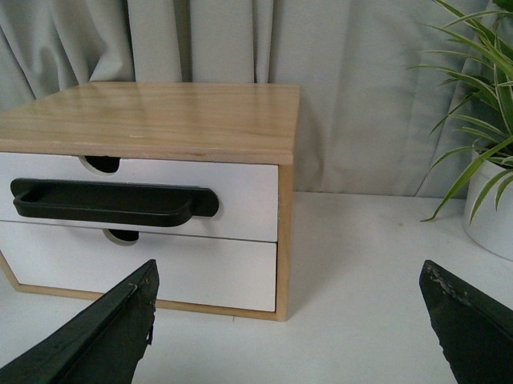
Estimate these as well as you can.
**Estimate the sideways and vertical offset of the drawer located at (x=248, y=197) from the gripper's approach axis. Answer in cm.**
1.5 centimeters left / 7.0 centimeters down

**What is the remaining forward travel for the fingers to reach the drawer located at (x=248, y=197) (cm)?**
16.4 centimeters

